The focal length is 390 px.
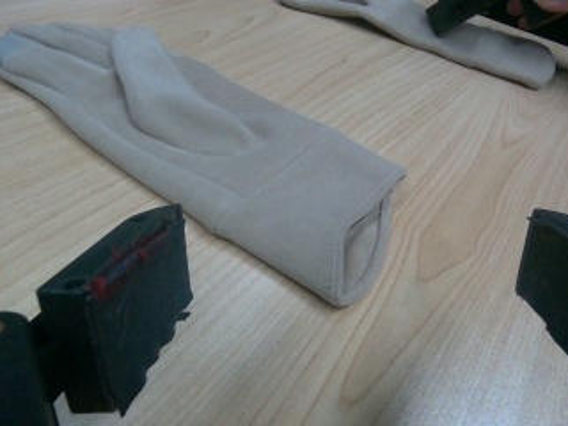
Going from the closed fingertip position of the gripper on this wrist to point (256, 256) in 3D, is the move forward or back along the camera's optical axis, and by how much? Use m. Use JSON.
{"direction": "forward", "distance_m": 0.039}

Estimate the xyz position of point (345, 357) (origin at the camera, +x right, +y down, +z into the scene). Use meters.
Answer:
(0.020, 0.048, 0.125)

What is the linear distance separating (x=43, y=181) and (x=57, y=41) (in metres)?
0.103

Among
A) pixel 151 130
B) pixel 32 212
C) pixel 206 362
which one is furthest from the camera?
pixel 151 130

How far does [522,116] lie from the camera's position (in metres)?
0.252

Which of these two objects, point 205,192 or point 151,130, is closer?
point 205,192

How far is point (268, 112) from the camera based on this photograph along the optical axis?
0.220 metres

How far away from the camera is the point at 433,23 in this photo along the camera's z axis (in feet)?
1.004

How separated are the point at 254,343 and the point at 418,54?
0.277 m

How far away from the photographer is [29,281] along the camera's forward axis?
5.39 inches

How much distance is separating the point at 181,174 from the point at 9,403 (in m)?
0.132

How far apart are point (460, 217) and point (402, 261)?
0.045 m

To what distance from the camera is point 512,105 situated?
26.2 centimetres

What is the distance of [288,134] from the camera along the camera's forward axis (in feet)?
0.678

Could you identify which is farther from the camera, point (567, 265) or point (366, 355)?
point (366, 355)

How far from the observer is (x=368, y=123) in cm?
22.6

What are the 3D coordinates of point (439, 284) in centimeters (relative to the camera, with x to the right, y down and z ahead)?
(6.2, 2.9, 14.8)

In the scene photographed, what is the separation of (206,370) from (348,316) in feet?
0.165

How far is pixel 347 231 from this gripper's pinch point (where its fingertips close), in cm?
4.7

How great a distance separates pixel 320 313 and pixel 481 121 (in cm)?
18.4

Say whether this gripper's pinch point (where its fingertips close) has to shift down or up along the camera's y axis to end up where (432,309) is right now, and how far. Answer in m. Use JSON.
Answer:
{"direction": "down", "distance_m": 0.029}

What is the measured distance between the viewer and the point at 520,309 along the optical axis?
0.142m

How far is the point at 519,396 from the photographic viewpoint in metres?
0.119

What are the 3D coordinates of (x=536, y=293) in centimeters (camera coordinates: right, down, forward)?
(5.6, 1.8, 8.0)

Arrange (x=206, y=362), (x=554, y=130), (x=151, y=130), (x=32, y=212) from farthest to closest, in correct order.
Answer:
(x=554, y=130)
(x=151, y=130)
(x=32, y=212)
(x=206, y=362)

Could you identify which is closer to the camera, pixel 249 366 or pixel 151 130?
pixel 249 366

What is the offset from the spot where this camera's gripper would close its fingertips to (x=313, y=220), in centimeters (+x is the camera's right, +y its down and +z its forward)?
(-0.7, -0.4, 5.0)
